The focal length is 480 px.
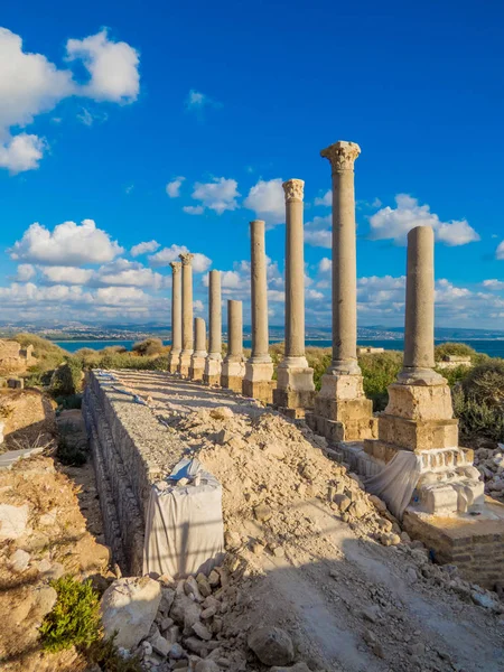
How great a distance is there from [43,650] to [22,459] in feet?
17.4

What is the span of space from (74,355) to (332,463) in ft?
116

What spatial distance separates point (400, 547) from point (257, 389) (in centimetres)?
800

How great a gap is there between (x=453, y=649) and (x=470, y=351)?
25.8m

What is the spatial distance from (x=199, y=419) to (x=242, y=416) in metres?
0.89

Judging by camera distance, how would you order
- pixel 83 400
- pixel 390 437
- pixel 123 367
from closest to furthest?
pixel 390 437, pixel 83 400, pixel 123 367

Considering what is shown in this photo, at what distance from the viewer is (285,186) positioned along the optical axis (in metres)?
11.6

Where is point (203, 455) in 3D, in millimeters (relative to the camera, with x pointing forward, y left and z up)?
(6078, 620, -1518)

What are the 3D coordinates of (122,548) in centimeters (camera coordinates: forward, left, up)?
(599, 162, -266)

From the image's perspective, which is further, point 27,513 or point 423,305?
point 423,305

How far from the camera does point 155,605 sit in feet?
13.0

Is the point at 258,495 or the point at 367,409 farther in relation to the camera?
the point at 367,409

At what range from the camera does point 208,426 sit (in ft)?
25.7

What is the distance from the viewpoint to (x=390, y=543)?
5.35 meters

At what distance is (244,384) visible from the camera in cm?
1370

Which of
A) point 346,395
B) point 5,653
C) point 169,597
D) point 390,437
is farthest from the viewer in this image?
point 346,395

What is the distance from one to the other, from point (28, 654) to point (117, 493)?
4.04 meters

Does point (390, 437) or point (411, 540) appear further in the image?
point (390, 437)

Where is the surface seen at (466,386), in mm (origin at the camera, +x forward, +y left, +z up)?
(12453, -5591, -1328)

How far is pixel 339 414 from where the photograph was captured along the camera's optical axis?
8.48 metres

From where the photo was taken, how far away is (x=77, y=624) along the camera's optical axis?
343 cm

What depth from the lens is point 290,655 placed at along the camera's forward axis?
344 centimetres

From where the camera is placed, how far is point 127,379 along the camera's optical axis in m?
18.7
